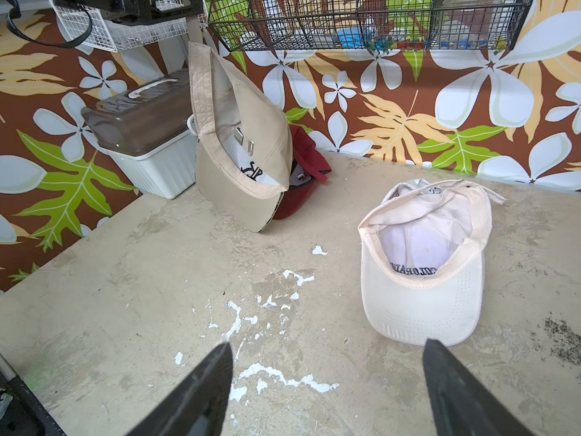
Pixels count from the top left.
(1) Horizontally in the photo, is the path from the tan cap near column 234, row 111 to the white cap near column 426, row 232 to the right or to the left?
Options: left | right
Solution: right
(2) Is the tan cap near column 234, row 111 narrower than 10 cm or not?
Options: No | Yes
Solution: No
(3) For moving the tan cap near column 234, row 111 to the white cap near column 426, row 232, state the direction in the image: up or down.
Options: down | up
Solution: down
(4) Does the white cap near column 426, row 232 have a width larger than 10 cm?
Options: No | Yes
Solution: Yes
